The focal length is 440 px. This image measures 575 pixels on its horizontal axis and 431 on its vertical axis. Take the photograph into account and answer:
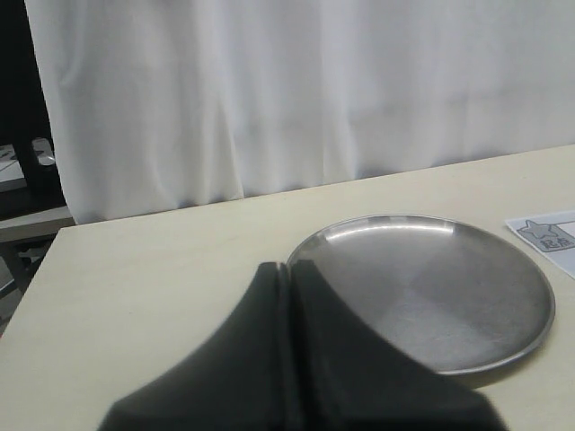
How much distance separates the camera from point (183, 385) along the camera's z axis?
0.200ft

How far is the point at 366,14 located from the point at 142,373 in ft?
1.72

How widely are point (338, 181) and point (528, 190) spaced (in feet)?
0.91

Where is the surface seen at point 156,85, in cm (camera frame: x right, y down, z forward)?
(-17.5, -14.9, 60.2)

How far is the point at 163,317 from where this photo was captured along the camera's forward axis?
44.9cm

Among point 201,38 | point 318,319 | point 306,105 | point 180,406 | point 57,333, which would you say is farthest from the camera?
point 306,105

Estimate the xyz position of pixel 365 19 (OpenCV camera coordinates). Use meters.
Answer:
(0.111, -0.246, 0.622)

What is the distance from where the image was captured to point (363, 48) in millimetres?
641

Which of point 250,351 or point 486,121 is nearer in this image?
point 250,351

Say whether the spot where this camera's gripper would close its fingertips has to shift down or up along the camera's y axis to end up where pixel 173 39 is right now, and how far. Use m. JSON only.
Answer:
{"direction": "up", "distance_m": 0.235}

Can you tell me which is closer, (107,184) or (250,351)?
(250,351)

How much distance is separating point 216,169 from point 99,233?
19.0 cm

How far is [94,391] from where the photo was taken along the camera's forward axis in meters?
0.37

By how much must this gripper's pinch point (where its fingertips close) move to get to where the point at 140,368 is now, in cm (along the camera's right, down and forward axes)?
(-12.8, 11.9, 26.8)

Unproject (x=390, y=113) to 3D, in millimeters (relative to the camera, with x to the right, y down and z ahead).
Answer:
(164, -129, 697)

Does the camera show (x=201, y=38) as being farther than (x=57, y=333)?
Yes

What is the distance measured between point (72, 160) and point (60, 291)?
20.5 cm

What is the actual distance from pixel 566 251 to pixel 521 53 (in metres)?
0.34

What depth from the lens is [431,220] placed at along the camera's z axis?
0.54 metres

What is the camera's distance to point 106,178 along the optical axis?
0.65 metres

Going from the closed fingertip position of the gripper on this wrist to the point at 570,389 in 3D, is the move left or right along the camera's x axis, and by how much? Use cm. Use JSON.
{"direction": "right", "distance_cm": 21.1}

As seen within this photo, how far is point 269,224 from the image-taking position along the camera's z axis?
0.61 metres

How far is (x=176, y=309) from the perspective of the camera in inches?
18.02

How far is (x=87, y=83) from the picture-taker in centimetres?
58.8

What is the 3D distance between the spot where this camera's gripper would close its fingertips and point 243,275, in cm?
39.1

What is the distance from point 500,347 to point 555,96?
539 mm

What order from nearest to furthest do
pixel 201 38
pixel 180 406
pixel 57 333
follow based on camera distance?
pixel 180 406, pixel 57 333, pixel 201 38
